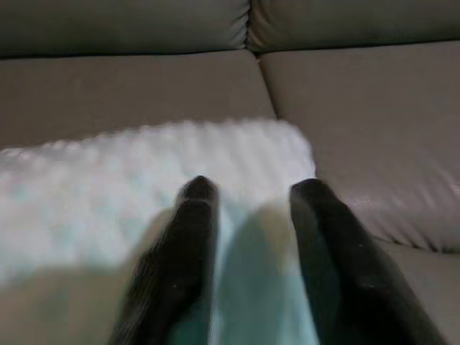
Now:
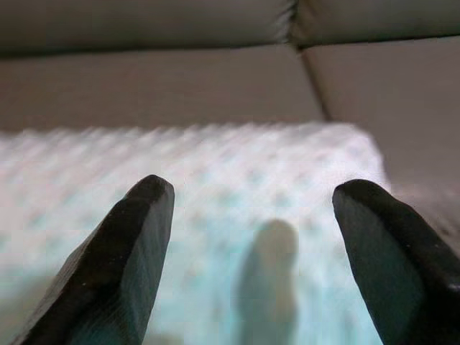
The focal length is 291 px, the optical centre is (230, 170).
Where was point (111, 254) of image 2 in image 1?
on the gripper
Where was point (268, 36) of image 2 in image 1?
[223, 41]
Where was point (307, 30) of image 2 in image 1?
[263, 36]
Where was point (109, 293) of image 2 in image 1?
on the gripper
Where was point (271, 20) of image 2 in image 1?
[225, 26]
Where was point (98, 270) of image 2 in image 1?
on the gripper
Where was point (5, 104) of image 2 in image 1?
out of view
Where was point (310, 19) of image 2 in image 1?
[265, 25]
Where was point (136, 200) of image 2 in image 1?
on the gripper
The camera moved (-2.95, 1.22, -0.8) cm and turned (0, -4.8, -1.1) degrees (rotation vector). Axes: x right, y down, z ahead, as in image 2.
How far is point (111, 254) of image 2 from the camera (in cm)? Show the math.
Same point in image 1: it moves with the camera, so can't triangulate
Depth by eye ~ 6.1 cm
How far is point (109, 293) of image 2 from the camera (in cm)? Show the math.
Same point in image 1: it moves with the camera, so can't triangulate
Depth by eye ~ 5.6 cm
